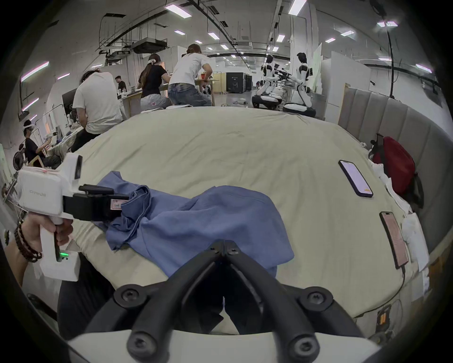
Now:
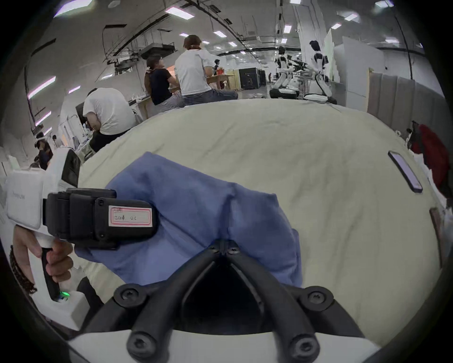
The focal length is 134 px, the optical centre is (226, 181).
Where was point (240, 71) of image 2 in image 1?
[227, 74]
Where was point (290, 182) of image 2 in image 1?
[224, 182]
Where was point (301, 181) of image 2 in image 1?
[233, 181]
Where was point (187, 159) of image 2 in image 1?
[157, 161]
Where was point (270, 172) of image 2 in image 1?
[212, 174]
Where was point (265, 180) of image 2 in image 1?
[206, 180]
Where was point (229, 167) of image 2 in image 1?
[184, 169]
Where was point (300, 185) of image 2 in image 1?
[230, 184]
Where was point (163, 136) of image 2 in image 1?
[142, 138]
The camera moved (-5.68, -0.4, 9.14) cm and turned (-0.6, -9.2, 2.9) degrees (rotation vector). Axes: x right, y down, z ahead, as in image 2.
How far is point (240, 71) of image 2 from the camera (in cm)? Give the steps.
Same point in image 1: (227, 74)
Lens distortion: too large to triangulate
Depth by eye ≈ 546.4 cm
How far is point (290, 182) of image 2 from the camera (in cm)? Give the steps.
Same point in image 1: (224, 182)
Lens distortion: too large to triangulate
Depth by eye ≈ 18.8 cm
